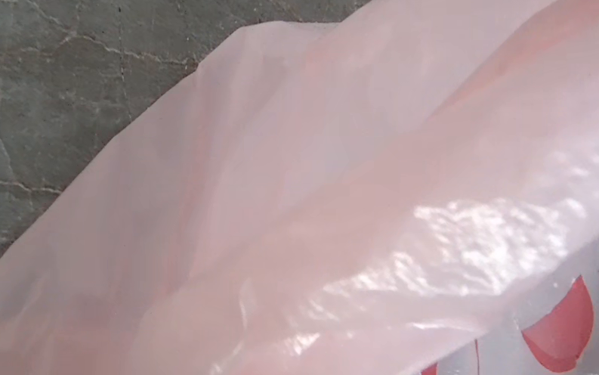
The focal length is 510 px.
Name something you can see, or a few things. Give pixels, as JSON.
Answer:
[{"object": "bag", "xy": [452, 165]}]

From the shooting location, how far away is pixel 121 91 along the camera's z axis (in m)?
0.140

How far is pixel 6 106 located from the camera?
11.7cm

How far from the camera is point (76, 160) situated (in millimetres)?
129

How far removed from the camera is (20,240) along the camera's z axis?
0.117m

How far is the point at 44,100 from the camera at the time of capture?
124 mm

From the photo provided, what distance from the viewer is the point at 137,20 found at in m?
0.146

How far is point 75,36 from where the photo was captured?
0.132 metres

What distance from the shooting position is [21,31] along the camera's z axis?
12.1 cm
